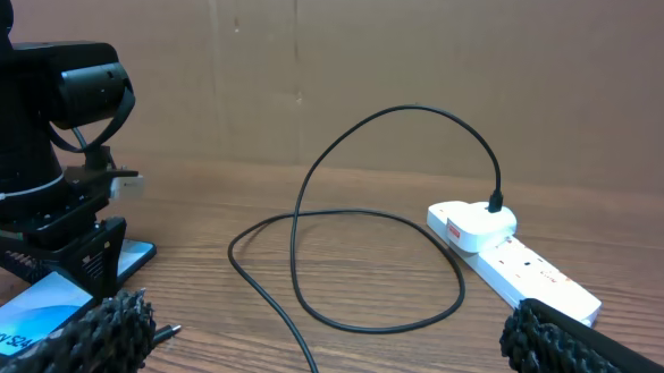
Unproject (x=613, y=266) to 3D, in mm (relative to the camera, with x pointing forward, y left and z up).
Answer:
(396, -308, -88)

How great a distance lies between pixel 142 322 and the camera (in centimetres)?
9.1

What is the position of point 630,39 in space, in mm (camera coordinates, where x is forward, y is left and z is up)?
(487, -407, 201)

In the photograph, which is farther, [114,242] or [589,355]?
[114,242]

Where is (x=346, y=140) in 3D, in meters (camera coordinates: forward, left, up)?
(0.622, -0.025, 0.079)

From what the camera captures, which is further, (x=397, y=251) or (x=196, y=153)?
(x=196, y=153)

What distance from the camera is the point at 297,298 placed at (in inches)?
14.04

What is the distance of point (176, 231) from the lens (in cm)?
46.3

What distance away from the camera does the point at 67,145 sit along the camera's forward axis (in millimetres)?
311

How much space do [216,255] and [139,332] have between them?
34.4 cm

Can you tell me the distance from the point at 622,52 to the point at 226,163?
2.056 feet

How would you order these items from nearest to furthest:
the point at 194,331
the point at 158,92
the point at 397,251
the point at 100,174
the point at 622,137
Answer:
the point at 194,331
the point at 100,174
the point at 397,251
the point at 622,137
the point at 158,92

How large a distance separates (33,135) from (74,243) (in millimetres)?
88

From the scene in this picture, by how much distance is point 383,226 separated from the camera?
18.58 inches

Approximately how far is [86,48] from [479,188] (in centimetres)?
51.6

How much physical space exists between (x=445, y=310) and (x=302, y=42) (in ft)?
1.427

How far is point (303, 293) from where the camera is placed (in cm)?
36.4

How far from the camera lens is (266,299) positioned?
33.9cm

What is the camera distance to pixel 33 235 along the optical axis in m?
0.281

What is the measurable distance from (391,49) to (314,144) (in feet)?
0.650

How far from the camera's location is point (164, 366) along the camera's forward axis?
0.292m

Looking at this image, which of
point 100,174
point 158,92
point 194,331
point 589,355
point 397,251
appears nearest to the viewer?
point 589,355
